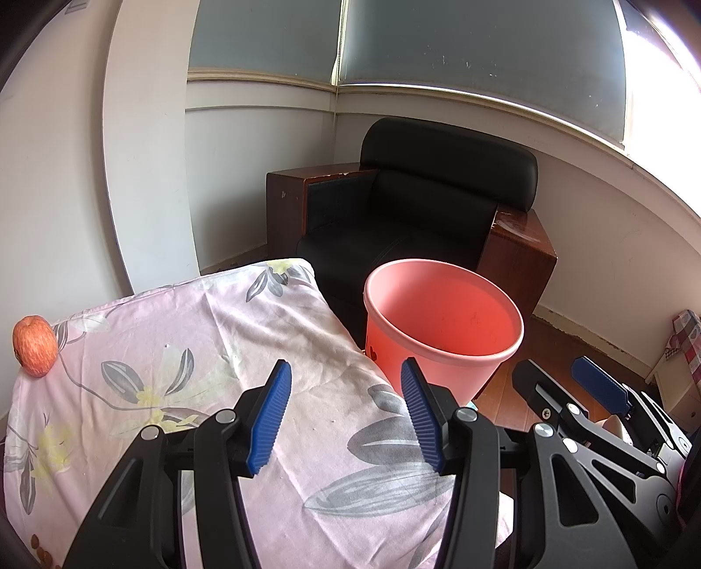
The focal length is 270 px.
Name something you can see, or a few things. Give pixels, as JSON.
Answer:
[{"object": "red-orange apple", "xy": [34, 345]}]

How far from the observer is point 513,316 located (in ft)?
1.08

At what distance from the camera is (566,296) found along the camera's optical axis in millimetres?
1055

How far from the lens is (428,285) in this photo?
43.7cm

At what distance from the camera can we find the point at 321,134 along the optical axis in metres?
1.37

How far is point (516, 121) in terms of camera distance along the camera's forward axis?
823 mm

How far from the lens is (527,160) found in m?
0.81

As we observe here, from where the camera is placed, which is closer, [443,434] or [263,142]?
[443,434]

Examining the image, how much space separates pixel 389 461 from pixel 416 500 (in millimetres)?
43

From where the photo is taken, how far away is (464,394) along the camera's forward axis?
29.7 cm

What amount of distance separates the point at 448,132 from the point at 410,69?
46.0 centimetres

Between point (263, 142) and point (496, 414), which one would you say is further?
point (263, 142)

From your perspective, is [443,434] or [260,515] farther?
[260,515]

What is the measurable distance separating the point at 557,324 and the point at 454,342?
115.7cm

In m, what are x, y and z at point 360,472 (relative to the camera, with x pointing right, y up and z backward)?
(0.010, -0.141, -0.185)

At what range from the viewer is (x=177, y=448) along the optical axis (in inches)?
2.49

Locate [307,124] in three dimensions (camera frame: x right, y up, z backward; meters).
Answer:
(-0.222, 0.943, -1.242)

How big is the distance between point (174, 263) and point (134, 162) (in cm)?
38.5
